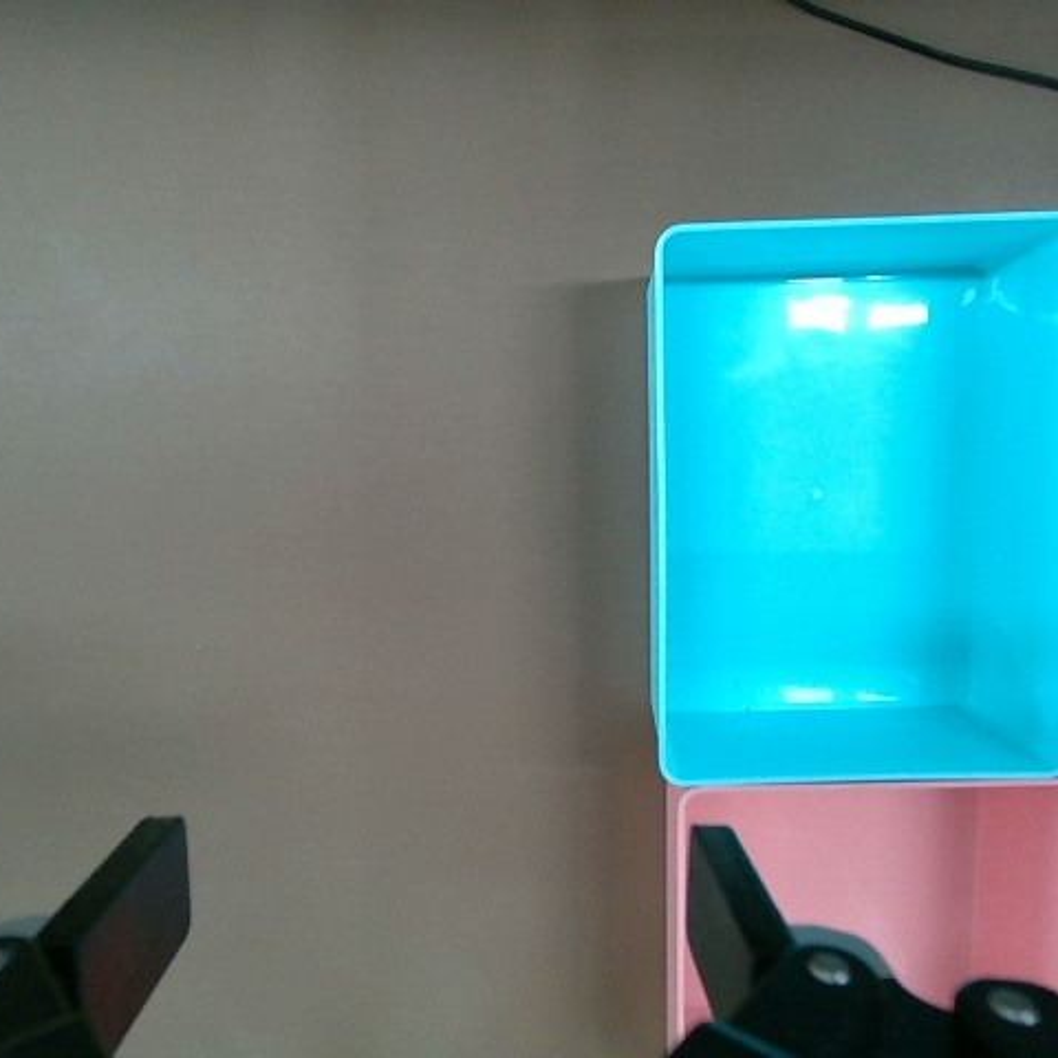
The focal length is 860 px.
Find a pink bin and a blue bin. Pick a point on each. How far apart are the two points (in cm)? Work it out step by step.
Pink bin: pixel (959, 876), depth ≈ 59.6 cm
Blue bin: pixel (871, 386), depth ≈ 56.2 cm
Offset across the image ≈ 34.8 cm
Depth offset = 59.6 − 56.2 = 3.4 cm
Straight-line distance = √(offset across the image² + depth offset²) = √(34.8² + 3.4²) = 35.0 cm
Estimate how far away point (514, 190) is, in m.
0.558
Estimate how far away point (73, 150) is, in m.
0.565
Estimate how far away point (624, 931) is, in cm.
61.2
